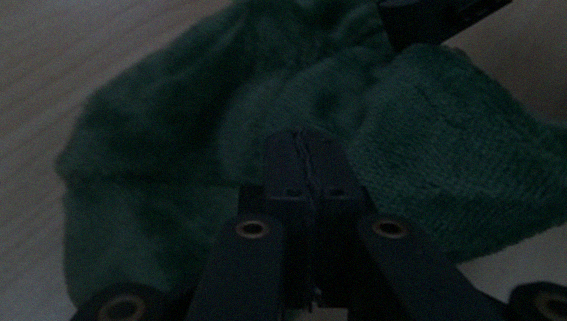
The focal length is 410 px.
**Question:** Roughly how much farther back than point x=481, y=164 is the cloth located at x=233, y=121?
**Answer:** 2.8 cm.

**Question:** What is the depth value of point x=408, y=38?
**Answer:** 13.8 cm.

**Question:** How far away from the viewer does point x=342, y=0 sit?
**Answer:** 17.0 cm.

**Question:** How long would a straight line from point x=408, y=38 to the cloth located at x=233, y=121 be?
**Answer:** 6.6 cm.

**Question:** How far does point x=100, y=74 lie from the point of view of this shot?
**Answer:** 19.3 cm.

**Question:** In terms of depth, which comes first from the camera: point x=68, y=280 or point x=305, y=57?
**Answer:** Point x=68, y=280.

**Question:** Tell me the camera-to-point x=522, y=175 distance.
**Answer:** 11.6 cm.

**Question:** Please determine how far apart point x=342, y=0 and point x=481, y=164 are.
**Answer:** 9.2 cm.

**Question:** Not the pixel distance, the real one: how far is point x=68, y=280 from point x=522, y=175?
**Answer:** 12.7 cm.

